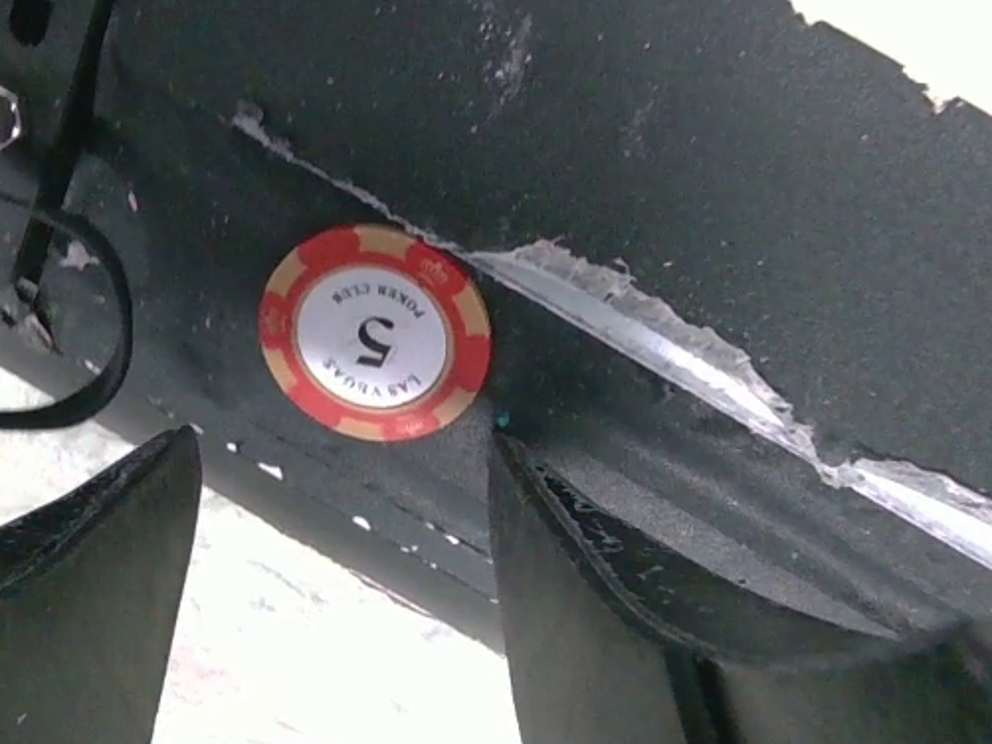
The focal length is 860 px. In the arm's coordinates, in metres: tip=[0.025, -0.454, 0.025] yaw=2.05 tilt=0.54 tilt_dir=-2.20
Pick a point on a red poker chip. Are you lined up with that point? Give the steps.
Red poker chip: pixel (375, 315)
Spot straight below the gripper: (352, 437)
Gap right in the picture ~ 0.004 m
Gap up in the picture ~ 0.025 m
Picture right, in the arm's axes = (cos(yaw), sin(yaw)) = (cos(2.05), sin(2.05)) = (-0.461, 0.887)
Picture up, in the arm's axes = (-sin(yaw), cos(yaw)) = (-0.887, -0.461)
Move = gap right * picture right + gap up * picture up = 0.004 * (-0.461, 0.887) + 0.025 * (-0.887, -0.461) = (-0.024, -0.008) m
Goal = tip + move = (0.025, -0.454) + (-0.024, -0.008) = (0.001, -0.462) m
Distance to move = sqrt((-0.024)**2 + (-0.008)**2) = 0.025 m
Lined up (within 0.02 m)? 0.025 >= 0.02, so no
